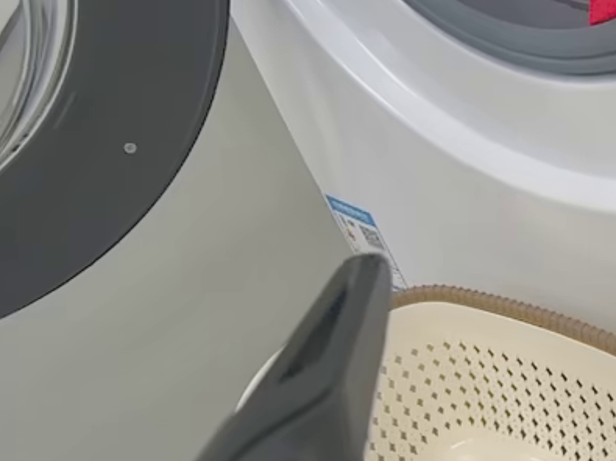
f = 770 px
pixel <125, 366> to pixel <451, 108> depth separation ... 34.1 centimeters
the basket at <518, 404> to pixel <571, 352> depth separation ... 7.9 centimeters
pixel <385, 151> range from camera ... 53.8 centimeters
measured depth of pixel <56, 206> ... 51.5 centimeters
